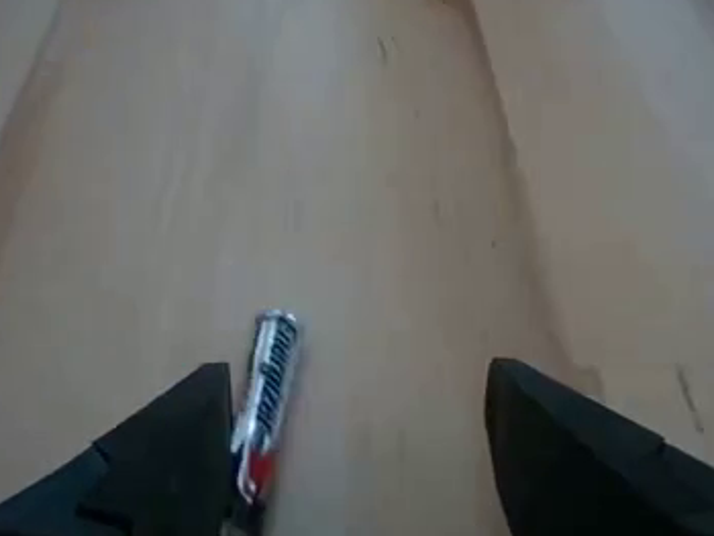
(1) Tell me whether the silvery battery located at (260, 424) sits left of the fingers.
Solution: Yep.
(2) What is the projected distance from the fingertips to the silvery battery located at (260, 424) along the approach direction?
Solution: Roughly 0.6 centimetres.
